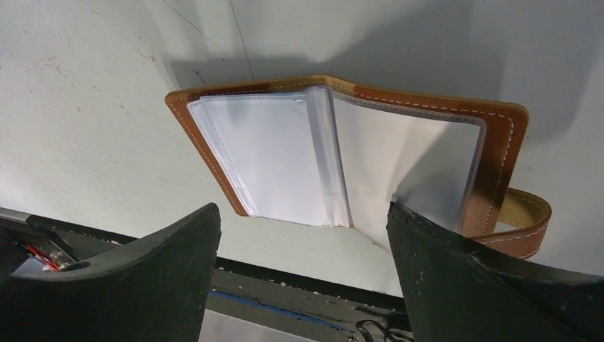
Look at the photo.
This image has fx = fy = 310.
Point (197, 152) has a depth from the camera of 0.195 meters.
Of the two, point (45, 241) and point (303, 27), the one nearest the camera is point (303, 27).
Of point (447, 136) and point (334, 198), the shallower in depth is point (447, 136).
In the depth comparison of point (443, 221) and point (218, 149), the closer one is point (443, 221).
The estimated distance from point (303, 27) to point (447, 136) is 0.070 meters.
